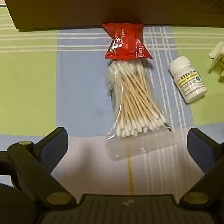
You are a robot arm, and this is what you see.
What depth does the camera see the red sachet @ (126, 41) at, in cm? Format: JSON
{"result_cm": 24.8}
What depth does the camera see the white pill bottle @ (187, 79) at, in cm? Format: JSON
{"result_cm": 24.4}
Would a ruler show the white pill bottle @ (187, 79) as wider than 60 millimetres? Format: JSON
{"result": false}
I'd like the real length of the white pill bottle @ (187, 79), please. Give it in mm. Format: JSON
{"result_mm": 50}
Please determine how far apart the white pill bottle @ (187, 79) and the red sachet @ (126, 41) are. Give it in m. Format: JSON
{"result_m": 0.076}
